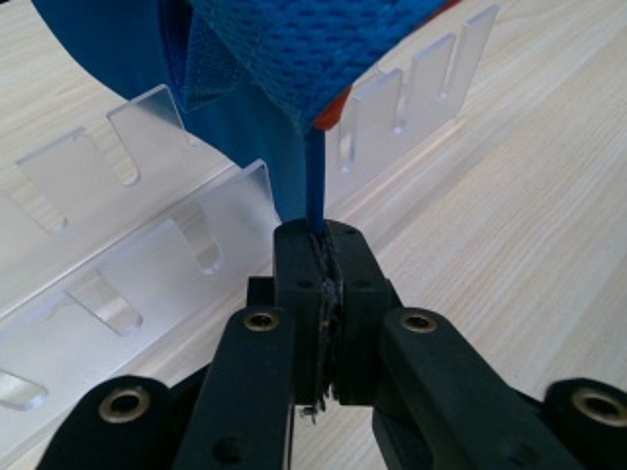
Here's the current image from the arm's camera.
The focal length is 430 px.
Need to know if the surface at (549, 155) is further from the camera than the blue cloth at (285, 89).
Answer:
Yes.
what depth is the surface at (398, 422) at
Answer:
7.6 cm.
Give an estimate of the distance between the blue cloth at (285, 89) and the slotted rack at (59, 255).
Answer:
16.6 cm.
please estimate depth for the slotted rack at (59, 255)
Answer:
18.9 cm.
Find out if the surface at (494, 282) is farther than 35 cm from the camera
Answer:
No.
